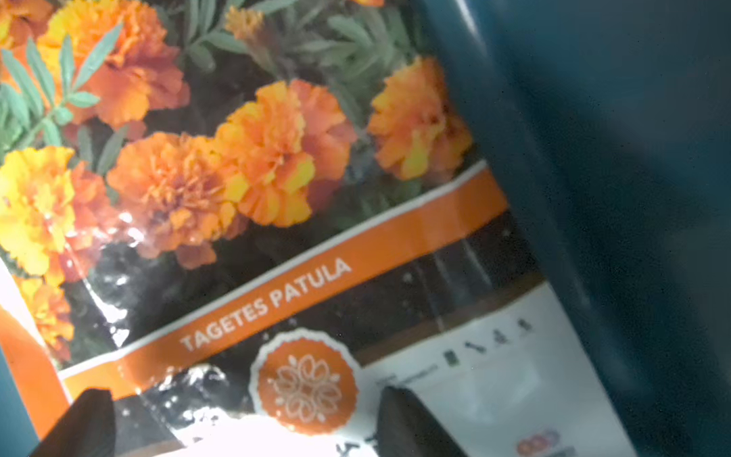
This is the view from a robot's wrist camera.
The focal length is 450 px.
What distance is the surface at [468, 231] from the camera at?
11 centimeters
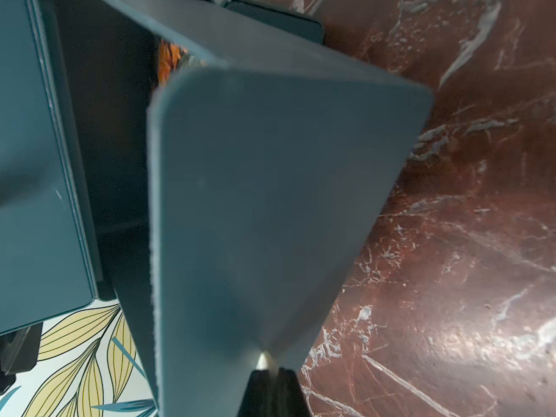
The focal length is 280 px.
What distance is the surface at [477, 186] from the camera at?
13 centimeters
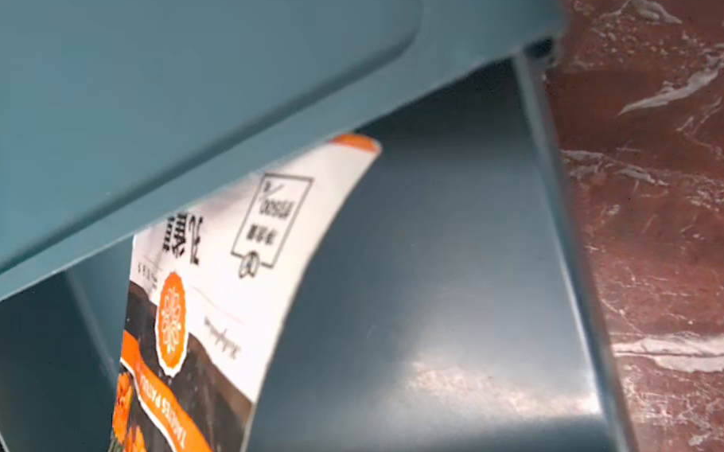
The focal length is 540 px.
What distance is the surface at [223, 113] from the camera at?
10 centimeters
